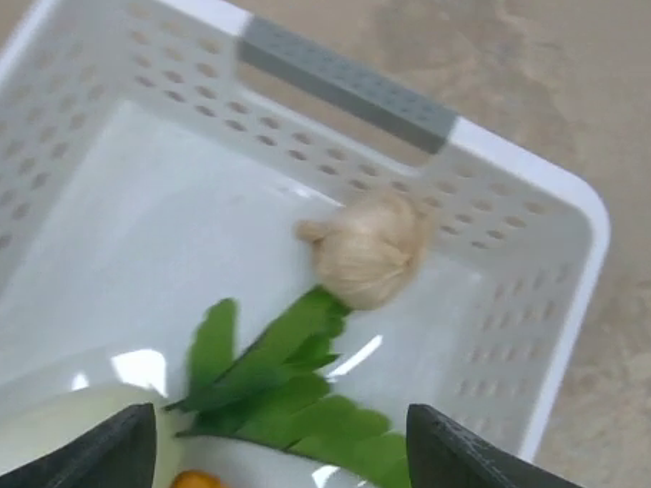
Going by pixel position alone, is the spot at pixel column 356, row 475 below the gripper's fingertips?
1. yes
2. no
1

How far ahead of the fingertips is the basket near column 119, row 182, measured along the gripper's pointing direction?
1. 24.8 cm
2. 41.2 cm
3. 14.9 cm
3

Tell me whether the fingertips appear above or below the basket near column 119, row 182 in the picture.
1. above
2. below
2

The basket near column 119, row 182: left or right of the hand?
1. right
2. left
2

